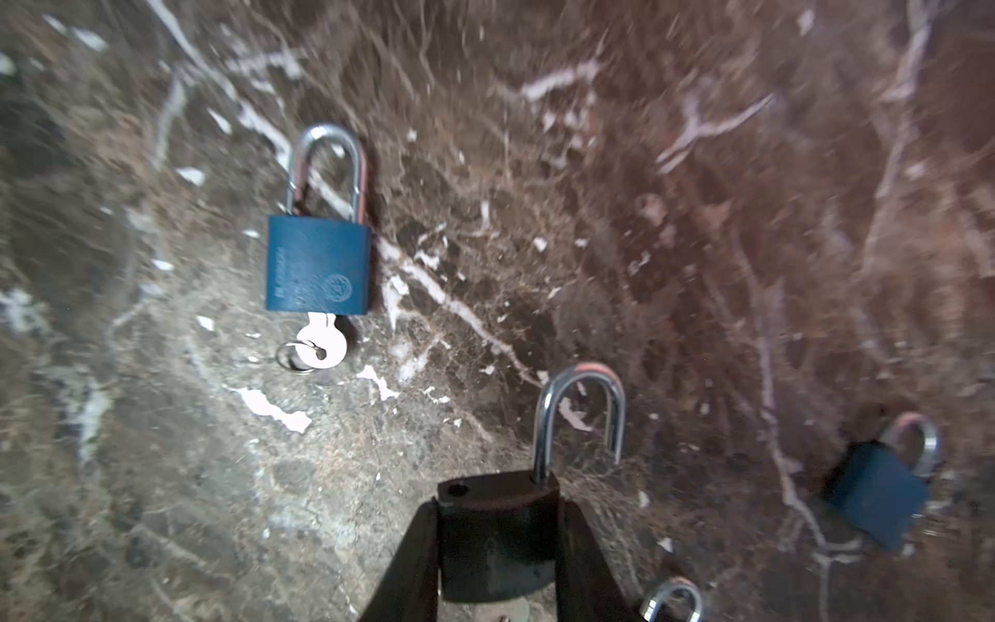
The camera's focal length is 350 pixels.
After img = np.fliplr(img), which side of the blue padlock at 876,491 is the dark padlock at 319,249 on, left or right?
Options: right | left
right
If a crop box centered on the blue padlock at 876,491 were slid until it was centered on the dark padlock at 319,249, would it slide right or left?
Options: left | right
left
